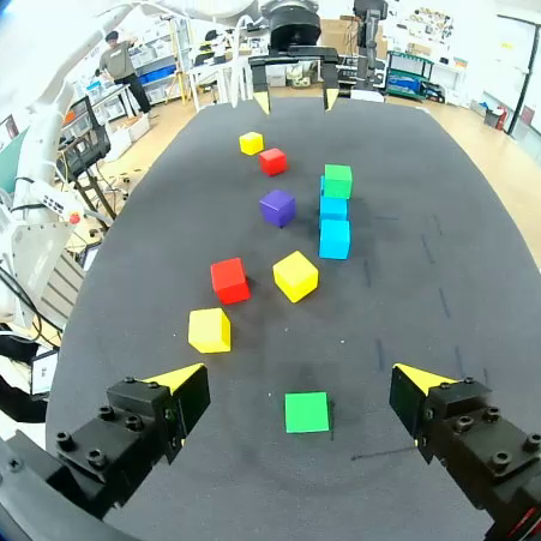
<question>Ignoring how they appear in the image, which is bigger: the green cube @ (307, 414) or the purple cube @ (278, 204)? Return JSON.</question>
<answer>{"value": "purple cube"}</answer>
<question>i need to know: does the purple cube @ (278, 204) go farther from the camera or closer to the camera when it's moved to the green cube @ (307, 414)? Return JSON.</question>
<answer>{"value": "closer"}</answer>
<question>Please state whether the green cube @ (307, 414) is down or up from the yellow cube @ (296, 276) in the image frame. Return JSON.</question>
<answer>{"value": "down"}</answer>
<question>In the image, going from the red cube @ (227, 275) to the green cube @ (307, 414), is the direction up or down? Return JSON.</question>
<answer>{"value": "down"}</answer>
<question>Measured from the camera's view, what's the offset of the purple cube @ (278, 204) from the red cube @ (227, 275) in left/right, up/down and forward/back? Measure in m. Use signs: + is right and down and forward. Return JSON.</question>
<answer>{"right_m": 0.041, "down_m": -0.082, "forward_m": 0.054}</answer>
